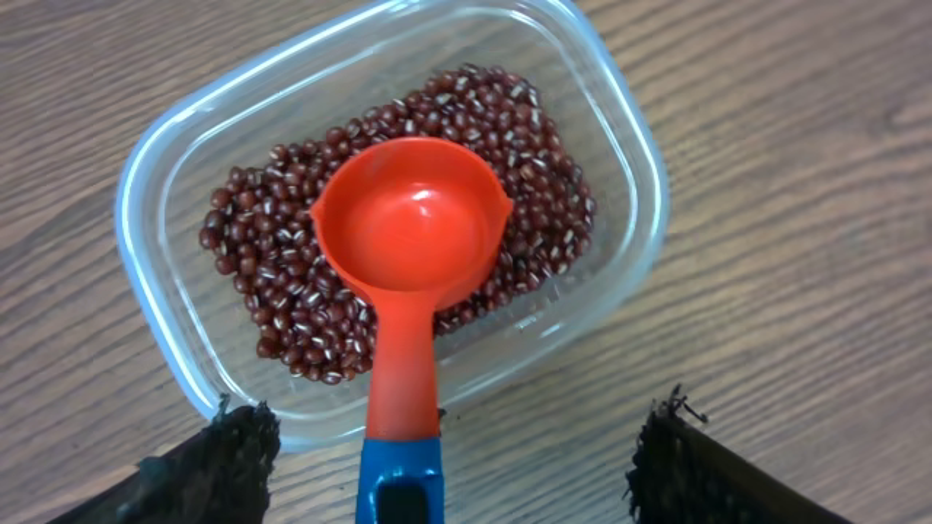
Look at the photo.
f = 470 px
(1) Tell me how to nudge the arm so it's aiming right at the bowl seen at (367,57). No need to be exact. Use a full sentence.
Solution: To center the bowl on the tool axis, the gripper moves 1 in to the left and 3 in up.
(2) how much further forward from the gripper tips to the bowl
No need to be exact. Use a full sentence.
Solution: Counting only the direction the gripper points, the bowl is ahead of the jaw tips by 4 in.
(3) If the hand keeps moving straight where it points, how far until the fingertips are level with the orange scoop? No need to be exact. Use a full sentence.
Solution: Measured along the approach axis, the fingertips are short of the orange scoop by 4 in.
(4) Camera view: the orange scoop left or right of the gripper? Use a full sentence.
Solution: Compared with the jaws, the orange scoop is off to the left.
